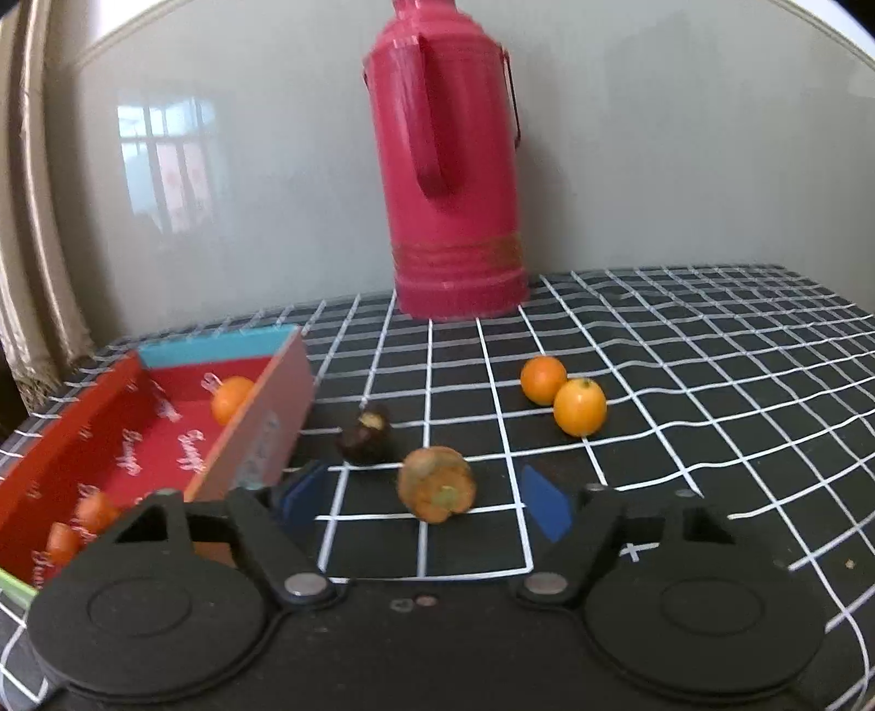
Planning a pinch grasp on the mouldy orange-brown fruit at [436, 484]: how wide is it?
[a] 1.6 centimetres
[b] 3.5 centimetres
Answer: b
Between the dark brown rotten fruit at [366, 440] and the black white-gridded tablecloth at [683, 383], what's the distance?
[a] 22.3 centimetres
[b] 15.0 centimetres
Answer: a
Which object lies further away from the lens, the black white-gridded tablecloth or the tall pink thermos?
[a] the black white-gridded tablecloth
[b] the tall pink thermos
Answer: b
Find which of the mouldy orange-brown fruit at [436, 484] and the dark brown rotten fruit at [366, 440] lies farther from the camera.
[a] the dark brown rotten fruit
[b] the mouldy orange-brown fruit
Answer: a
